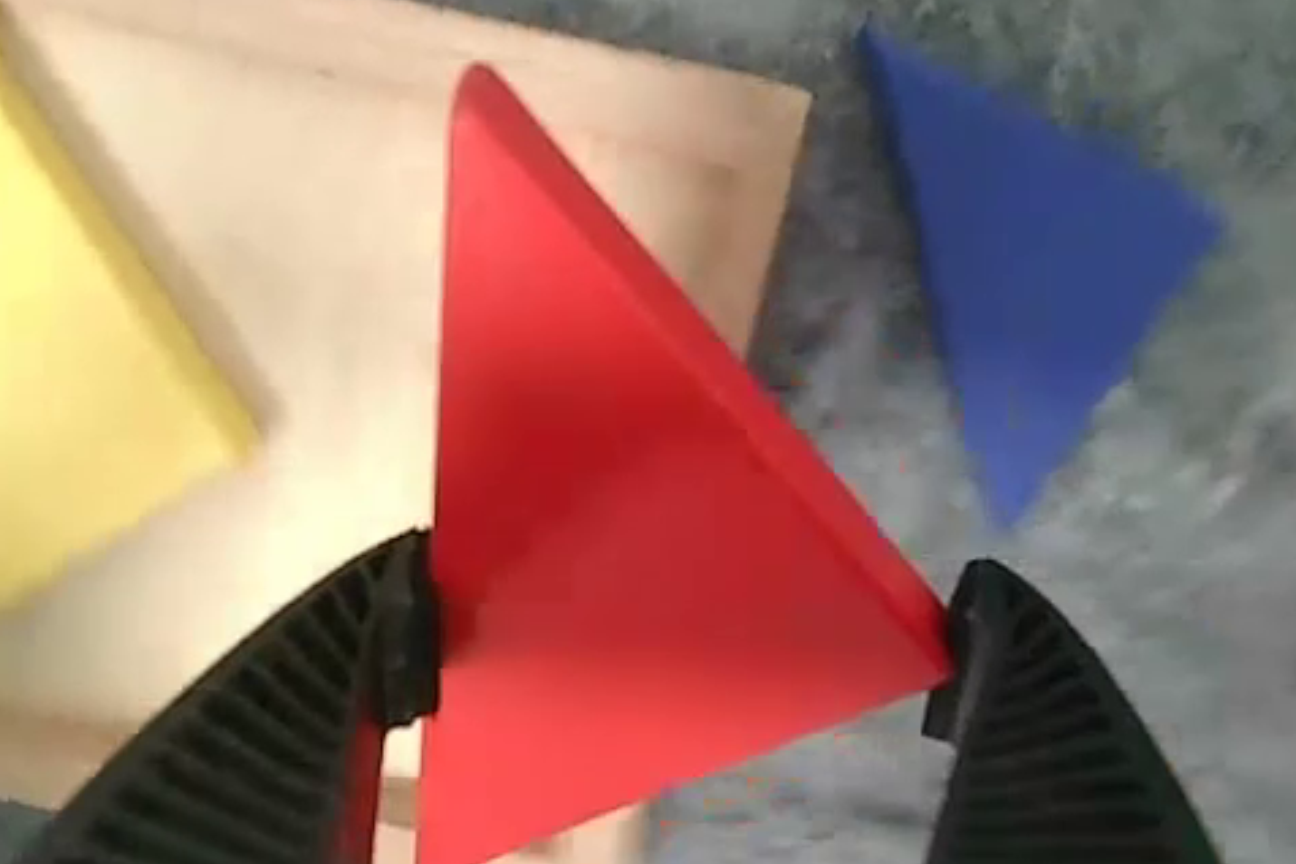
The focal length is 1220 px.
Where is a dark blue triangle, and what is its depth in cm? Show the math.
Position in the image: (1039, 264)
Opposite edges: (922, 279), (1202, 204)
Span in pixels = √((1202 - 922)² + (279 - 204)²) = 290 px
Physical span ≈ 3.3 cm
Distance = focal length × physical span / span in pixels = 1220 × 3.3 / 290 = 13.9 cm
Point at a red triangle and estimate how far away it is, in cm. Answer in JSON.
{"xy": [615, 577], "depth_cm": 10.8}
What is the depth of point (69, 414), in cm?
16.0
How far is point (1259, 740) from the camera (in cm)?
17.4
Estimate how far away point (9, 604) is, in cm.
17.7
